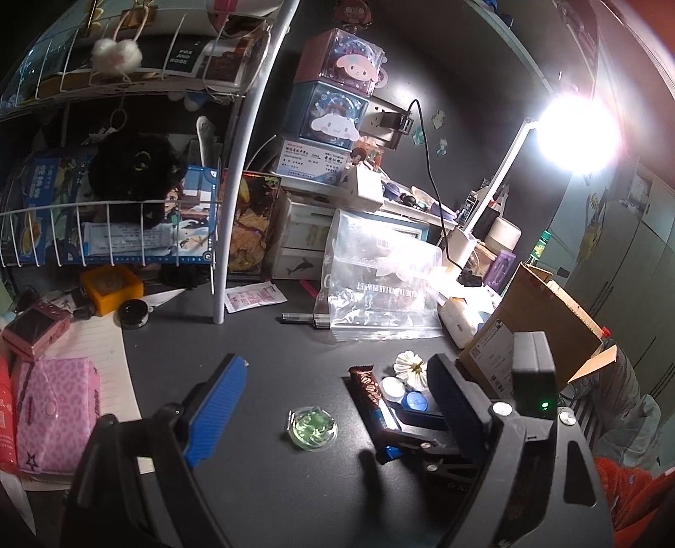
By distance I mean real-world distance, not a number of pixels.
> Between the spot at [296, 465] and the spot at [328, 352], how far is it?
147mm.
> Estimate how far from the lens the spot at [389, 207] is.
385mm.
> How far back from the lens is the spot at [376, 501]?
165mm.
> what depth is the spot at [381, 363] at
316mm.
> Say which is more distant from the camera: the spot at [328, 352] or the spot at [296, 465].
The spot at [328, 352].
